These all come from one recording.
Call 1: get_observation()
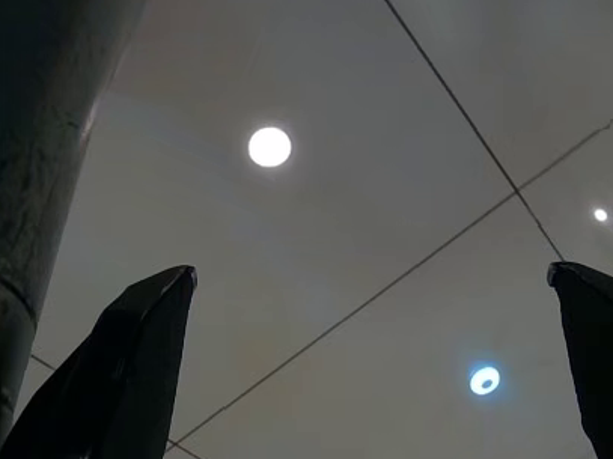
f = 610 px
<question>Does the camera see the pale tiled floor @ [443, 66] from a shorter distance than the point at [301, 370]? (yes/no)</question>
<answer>yes</answer>
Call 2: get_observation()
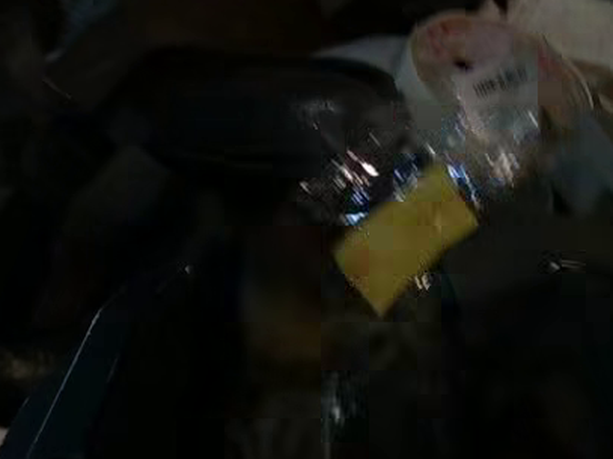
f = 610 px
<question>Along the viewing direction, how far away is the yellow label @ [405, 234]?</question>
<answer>123 mm</answer>
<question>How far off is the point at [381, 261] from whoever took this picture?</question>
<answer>121 mm</answer>
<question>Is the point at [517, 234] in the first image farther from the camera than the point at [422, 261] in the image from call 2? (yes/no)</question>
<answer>yes</answer>
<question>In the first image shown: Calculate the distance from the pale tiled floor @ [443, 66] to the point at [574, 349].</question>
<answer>549 mm</answer>
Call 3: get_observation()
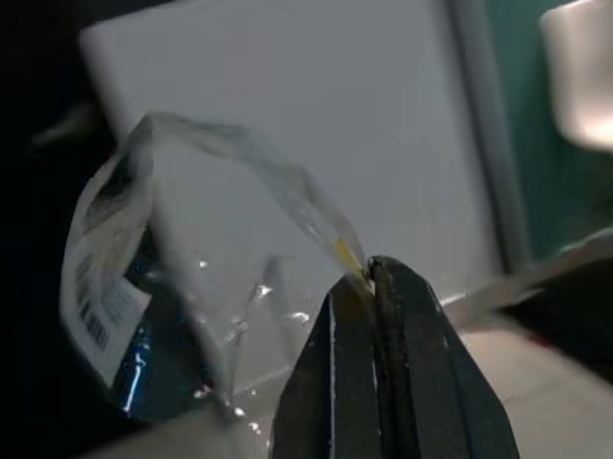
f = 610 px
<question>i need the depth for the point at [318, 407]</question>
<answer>74 mm</answer>
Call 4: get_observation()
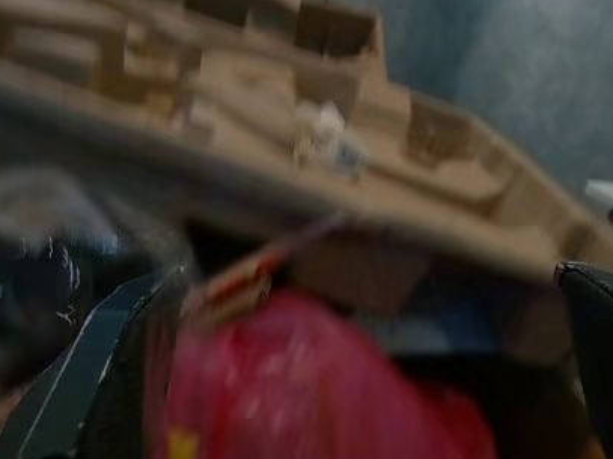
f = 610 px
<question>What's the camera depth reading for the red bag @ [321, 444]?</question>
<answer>152 mm</answer>
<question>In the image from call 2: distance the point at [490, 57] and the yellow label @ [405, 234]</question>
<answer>185 mm</answer>
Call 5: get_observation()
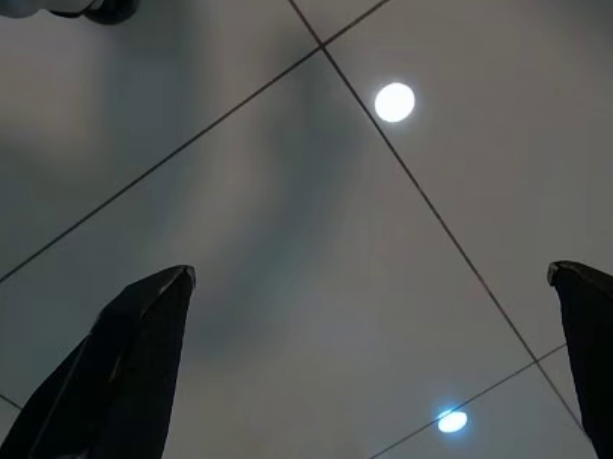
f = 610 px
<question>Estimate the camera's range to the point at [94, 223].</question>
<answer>647 mm</answer>
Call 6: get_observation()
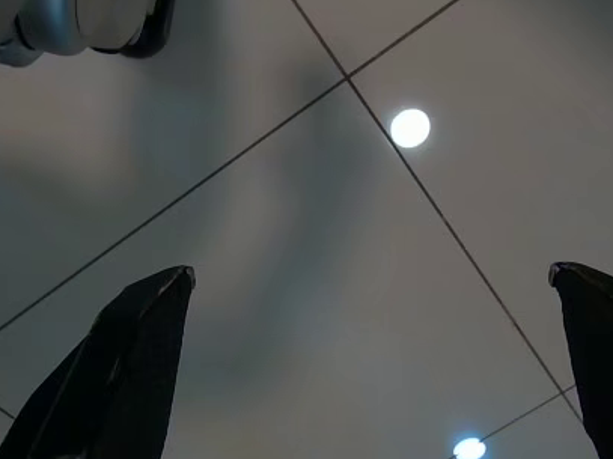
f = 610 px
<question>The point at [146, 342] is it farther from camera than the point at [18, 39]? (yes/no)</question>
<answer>no</answer>
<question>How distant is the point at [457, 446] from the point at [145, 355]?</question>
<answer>838 mm</answer>
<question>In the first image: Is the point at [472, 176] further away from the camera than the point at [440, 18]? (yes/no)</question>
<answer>yes</answer>
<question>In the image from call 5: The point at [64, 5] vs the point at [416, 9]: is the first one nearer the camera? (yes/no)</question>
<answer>yes</answer>
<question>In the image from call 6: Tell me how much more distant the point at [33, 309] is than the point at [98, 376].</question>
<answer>605 mm</answer>
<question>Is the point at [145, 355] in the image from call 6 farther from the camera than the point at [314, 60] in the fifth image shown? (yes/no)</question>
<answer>no</answer>
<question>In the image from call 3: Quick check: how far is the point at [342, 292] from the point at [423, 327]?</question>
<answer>14 mm</answer>
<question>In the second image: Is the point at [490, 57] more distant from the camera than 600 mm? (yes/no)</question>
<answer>no</answer>
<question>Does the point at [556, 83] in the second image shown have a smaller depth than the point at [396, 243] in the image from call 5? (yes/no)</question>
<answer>yes</answer>
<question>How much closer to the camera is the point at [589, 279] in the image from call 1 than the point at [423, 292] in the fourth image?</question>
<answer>128 mm</answer>
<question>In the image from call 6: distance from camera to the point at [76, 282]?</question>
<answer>669 mm</answer>
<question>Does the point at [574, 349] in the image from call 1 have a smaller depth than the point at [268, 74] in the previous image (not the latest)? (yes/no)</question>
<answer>yes</answer>
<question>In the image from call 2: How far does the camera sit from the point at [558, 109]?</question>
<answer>254 mm</answer>
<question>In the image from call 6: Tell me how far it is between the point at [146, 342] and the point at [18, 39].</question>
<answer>185 mm</answer>
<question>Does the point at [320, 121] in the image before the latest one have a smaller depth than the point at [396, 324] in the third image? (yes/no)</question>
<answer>no</answer>
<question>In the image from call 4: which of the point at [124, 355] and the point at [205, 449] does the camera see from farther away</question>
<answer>the point at [205, 449]</answer>
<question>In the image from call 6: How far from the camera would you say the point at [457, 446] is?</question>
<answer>845 mm</answer>
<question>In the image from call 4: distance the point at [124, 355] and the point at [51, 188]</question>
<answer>159 mm</answer>
